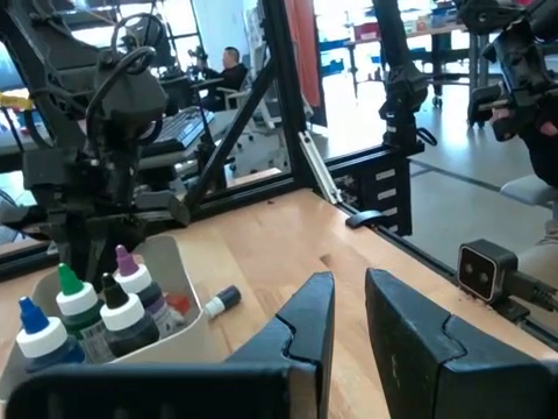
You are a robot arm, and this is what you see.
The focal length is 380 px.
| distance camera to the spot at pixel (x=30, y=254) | 64.4 cm |
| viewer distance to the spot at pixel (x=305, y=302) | 8.2 cm |
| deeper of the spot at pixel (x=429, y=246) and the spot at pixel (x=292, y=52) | the spot at pixel (x=429, y=246) |
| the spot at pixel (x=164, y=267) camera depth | 43.6 cm |
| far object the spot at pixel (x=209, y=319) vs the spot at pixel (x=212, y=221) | the spot at pixel (x=212, y=221) |
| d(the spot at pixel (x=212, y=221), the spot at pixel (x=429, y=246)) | 163.3 cm |
